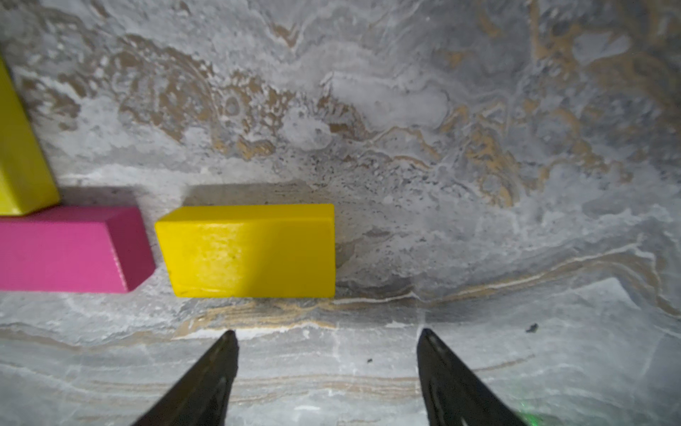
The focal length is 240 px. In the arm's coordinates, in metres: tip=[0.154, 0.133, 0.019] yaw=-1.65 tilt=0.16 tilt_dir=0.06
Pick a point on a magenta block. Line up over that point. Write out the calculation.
Magenta block: at (67, 249)
Where the gripper would land: (333, 315)
Gap right in the picture ≈ -0.096 m
Gap up in the picture ≈ 0.038 m
Picture right, in the arm's axes = (cos(yaw), sin(yaw)) = (cos(-1.65), sin(-1.65)) = (-0.079, -0.997)
Picture up, in the arm's axes = (-sin(yaw), cos(yaw)) = (0.997, -0.079)
Move = gap right · picture right + gap up · picture up = -0.096 · (-0.079, -0.997) + 0.038 · (0.997, -0.079) = (0.045, 0.093) m
Goal = tip + move = (0.154, 0.133) + (0.045, 0.093) = (0.199, 0.226) m
Length of the move = √(0.045² + 0.093²) = 0.103 m
Lined up before moving (within 0.02 m)? 0.103 ≥ 0.02, so no
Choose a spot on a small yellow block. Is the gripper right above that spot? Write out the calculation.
Small yellow block: at (235, 250)
Where the gripper would land: (333, 315)
Gap right in the picture ≈ -0.034 m
Gap up in the picture ≈ 0.038 m
Picture right, in the arm's axes = (cos(yaw), sin(yaw)) = (cos(-1.65), sin(-1.65)) = (-0.079, -0.997)
Picture up, in the arm's axes = (-sin(yaw), cos(yaw)) = (0.997, -0.079)
Move = gap right · picture right + gap up · picture up = -0.034 · (-0.079, -0.997) + 0.038 · (0.997, -0.079) = (0.041, 0.031) m
Goal = tip + move = (0.154, 0.133) + (0.041, 0.031) = (0.195, 0.164) m
Length of the move = √(0.041² + 0.031²) = 0.051 m
Lined up (within 0.02 m)? 0.051 ≥ 0.02, so no
